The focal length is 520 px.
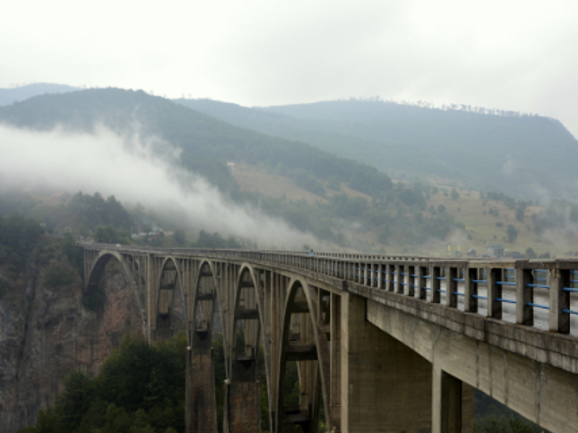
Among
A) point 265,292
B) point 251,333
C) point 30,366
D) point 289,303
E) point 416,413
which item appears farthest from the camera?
point 30,366

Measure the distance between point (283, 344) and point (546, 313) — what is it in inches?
694

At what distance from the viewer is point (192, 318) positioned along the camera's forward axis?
43816 mm

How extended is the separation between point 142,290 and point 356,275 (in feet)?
166

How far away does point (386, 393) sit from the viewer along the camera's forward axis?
1365 cm

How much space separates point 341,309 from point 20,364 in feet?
262

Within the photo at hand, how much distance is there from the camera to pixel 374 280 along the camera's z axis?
13.4 metres

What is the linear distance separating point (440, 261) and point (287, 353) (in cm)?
1659

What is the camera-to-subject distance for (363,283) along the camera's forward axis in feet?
47.4

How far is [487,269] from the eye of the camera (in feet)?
22.9

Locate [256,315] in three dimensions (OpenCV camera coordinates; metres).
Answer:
(-2.15, 6.71, 35.06)

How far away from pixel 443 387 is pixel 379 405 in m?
5.10

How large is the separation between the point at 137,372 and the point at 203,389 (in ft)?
37.7

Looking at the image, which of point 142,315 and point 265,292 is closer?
point 265,292

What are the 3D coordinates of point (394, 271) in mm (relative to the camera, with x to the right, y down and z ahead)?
(2518, 1316, 12242)

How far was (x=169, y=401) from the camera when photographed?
5475 cm

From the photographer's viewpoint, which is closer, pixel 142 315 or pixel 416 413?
pixel 416 413

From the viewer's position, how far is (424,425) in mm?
13243

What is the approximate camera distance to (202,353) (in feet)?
161

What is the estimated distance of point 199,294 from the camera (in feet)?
144

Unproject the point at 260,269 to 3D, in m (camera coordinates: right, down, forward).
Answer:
(-1.56, 3.03, 29.32)

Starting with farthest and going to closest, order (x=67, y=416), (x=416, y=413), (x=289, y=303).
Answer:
(x=67, y=416), (x=289, y=303), (x=416, y=413)

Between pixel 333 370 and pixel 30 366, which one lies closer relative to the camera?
pixel 333 370
